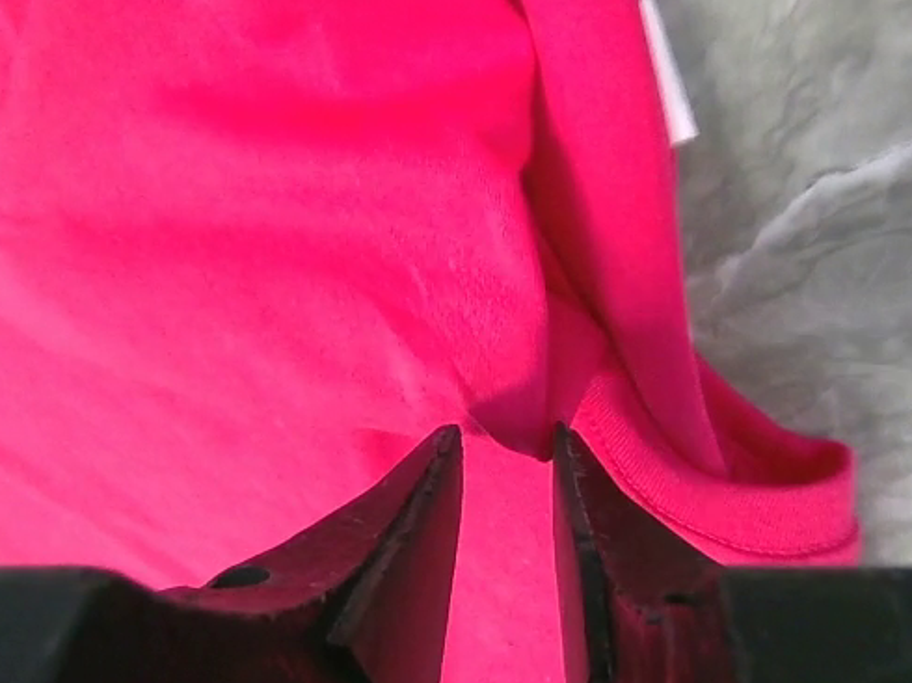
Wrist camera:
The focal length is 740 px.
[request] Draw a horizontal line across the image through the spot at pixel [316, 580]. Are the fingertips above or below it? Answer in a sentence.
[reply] The fingertips appear above the spot at pixel [316, 580] in the image.
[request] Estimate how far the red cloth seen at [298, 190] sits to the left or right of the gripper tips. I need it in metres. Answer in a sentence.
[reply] Lining my fingers up with the red cloth takes a sideways move of 0.045 meters to the left.
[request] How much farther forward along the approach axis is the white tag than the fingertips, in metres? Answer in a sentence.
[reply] Along where the gripper points, the separation between its tips and the white tag is 0.041 meters.
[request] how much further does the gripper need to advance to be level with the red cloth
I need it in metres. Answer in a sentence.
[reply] Along the tool axis, the red cloth sits beyond the tool tip by 0.046 meters.
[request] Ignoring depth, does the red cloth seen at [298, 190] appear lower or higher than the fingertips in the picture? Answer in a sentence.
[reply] In the picture, the red cloth seen at [298, 190] appears higher than the fingertips.
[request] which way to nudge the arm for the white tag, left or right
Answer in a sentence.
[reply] Compared with the jaws, the white tag is off to the right.
